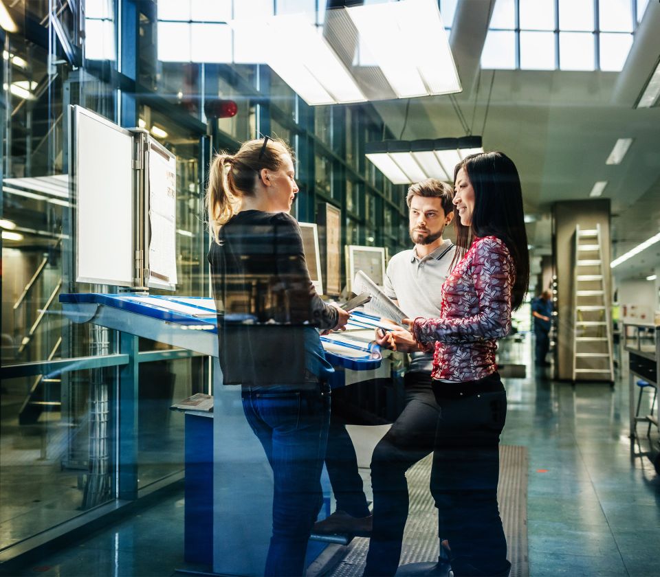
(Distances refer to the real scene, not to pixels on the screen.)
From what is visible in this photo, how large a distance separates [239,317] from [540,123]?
4.34ft

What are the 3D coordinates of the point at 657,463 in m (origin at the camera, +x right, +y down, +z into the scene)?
(1.42, 0.76, 2.71)

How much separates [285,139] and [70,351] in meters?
1.72

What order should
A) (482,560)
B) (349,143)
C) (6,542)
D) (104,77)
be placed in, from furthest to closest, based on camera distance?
(104,77) → (6,542) → (349,143) → (482,560)

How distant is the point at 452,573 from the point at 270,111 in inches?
71.0

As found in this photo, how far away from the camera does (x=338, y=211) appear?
7.80ft

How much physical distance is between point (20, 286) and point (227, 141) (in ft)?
17.3

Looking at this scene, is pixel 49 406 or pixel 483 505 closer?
pixel 483 505

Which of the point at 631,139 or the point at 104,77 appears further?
the point at 104,77

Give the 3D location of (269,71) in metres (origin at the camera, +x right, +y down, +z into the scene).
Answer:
(-0.25, -0.89, 2.58)

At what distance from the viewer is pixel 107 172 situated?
2633mm

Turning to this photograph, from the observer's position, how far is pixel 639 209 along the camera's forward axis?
2.36 metres

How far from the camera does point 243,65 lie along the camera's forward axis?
8.73 ft

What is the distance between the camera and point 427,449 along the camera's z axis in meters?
2.02

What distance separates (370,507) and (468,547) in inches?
13.6

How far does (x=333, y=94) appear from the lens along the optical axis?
2.38 m

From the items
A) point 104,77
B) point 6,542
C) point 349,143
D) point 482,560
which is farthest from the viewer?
point 104,77

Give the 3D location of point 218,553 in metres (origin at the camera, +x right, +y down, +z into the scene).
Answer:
(-0.40, 0.95, 2.24)

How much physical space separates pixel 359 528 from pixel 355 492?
0.40 ft

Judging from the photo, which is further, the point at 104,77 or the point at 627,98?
the point at 104,77

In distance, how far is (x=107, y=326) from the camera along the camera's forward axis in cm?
220

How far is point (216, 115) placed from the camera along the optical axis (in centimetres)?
293

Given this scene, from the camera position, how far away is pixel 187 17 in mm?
2773
